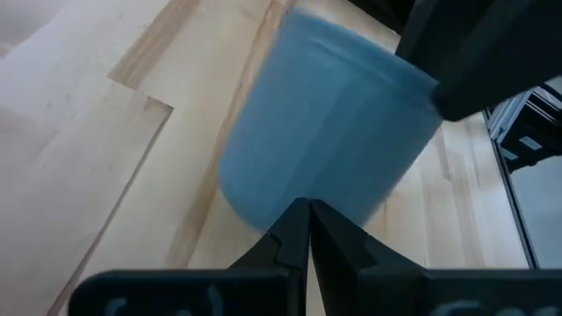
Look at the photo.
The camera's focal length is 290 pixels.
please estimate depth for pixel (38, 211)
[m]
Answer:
The depth is 0.126 meters.
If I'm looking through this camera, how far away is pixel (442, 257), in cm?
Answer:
Pixel (442, 257) sits about 23.4 centimeters away.
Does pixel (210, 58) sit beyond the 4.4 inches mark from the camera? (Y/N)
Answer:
Y
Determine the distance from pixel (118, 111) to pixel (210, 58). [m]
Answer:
The distance is about 0.080 meters.
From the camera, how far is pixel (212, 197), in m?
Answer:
It's about 0.167 meters away.
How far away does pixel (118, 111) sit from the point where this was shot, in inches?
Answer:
6.4 inches or so.
